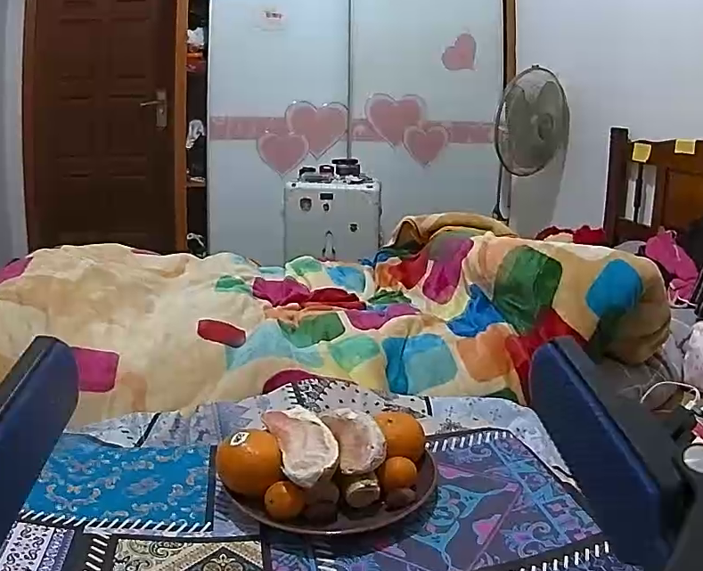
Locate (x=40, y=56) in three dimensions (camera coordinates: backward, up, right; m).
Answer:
(-2.363, 1.155, -1.641)

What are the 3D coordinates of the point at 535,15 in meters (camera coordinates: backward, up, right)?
(-2.151, 1.172, 0.859)

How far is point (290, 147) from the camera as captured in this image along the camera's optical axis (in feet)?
7.441

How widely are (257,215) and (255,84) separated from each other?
560 millimetres

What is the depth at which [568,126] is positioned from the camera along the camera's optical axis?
204.9 cm

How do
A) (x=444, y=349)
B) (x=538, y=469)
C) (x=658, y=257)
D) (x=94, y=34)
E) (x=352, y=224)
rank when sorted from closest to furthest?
(x=538, y=469)
(x=444, y=349)
(x=658, y=257)
(x=352, y=224)
(x=94, y=34)

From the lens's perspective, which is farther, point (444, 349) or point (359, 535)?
point (444, 349)

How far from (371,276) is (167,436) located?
2.567 ft

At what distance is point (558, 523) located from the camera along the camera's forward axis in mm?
428

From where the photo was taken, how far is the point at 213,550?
40.2 cm

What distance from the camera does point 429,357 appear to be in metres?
0.875

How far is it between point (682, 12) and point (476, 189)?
1309 mm

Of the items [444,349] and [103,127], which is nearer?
[444,349]

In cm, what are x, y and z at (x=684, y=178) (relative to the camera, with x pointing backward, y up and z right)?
(-145.9, 28.2, 104.6)

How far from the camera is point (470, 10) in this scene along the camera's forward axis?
2.266m

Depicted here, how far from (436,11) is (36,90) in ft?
6.866

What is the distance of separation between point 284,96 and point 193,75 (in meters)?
0.406

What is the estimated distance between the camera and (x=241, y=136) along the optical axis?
87.18 inches

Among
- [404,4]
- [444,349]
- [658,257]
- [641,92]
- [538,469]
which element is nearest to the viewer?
[538,469]

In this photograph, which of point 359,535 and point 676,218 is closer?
point 359,535

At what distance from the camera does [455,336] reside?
935 mm

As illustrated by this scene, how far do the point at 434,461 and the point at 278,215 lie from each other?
6.293 feet

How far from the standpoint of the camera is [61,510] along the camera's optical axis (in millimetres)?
416
